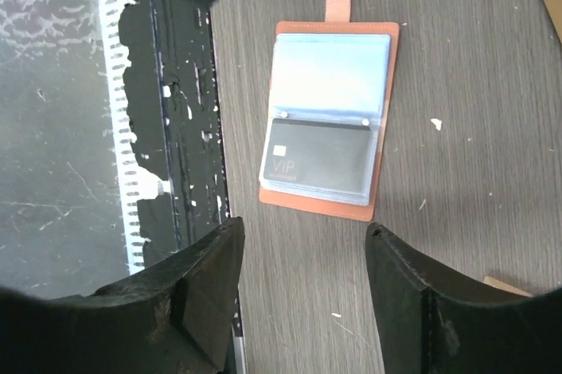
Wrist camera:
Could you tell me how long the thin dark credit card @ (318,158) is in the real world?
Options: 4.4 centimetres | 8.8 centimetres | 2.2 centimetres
8.8 centimetres

